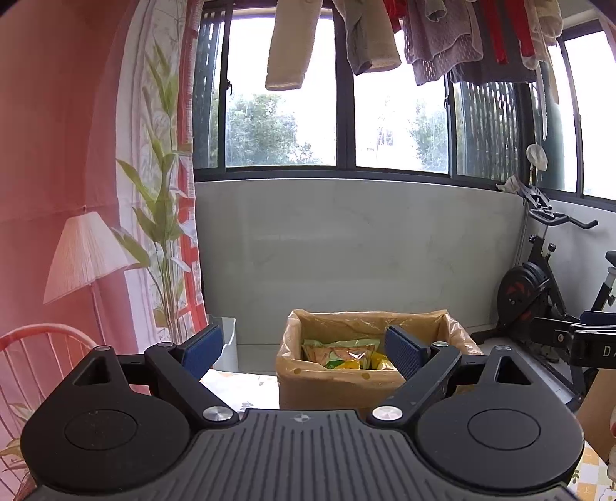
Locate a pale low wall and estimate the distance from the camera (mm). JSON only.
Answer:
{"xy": [357, 250], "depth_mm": 1635}

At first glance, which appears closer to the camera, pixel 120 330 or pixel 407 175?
pixel 120 330

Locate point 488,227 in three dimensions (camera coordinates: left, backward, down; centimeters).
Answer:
(-125.3, -164.2, -23.8)

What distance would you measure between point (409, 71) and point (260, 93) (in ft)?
3.214

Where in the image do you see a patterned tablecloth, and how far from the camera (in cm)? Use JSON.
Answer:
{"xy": [238, 389], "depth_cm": 63.2}

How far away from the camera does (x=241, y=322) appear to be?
169.2 centimetres

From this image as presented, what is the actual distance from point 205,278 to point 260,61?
4.417 feet

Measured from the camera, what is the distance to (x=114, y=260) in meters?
0.483

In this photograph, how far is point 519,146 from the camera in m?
1.633

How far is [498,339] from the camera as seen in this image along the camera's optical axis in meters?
1.600

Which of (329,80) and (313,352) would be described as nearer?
(313,352)

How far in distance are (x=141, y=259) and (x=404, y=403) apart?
0.648 metres

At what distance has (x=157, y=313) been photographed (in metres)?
0.650

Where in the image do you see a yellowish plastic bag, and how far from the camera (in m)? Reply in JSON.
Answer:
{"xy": [339, 381], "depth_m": 0.346}

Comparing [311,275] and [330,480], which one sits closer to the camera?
[330,480]

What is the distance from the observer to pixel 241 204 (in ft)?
4.999

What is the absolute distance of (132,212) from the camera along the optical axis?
1.750 feet

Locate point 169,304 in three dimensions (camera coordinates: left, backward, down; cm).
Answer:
(35.7, -71.7, 11.1)

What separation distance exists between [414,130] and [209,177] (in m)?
1.302

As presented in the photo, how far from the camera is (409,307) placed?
1.765m
